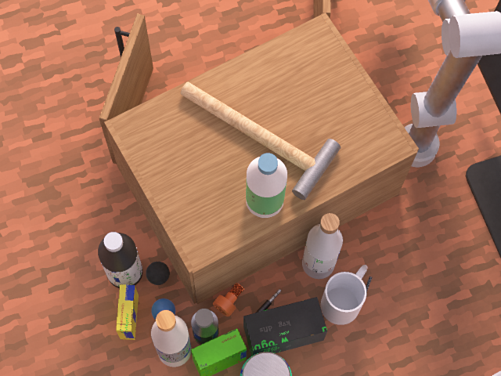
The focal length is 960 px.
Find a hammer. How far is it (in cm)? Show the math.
Pixel: (269, 140)
Edges: (198, 87), (322, 173)
Size in pixels = √((322 - 198)² + (173 - 87)²) = 151 px
Real size ≈ 26.0 cm
Distance = focal length × real size / size in pixels = 960 × 26.0 / 151 = 165.3 cm
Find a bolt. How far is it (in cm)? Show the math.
Pixel: (228, 300)
Edges: (219, 311), (240, 285)
Size in pixels = √((240 - 219)² + (311 - 285)²) = 33 px
Real size ≈ 6.2 cm
Distance = focal length × real size / size in pixels = 960 × 6.2 / 33 = 180.4 cm
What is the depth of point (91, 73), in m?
1.88
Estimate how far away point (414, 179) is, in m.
1.81
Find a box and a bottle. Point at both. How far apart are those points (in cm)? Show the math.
Box: pixel (219, 353), depth ≈ 158.9 cm
Bottle: pixel (204, 326), depth ≈ 157.7 cm
Gap in the image plane ≈ 5.3 cm
Depth gap = 158.9 - 157.7 = 1.2 cm
Distance = √(gap in the image plane² + depth gap²) = √(5.3² + 1.2²) = 5.4 cm
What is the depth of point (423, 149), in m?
1.78
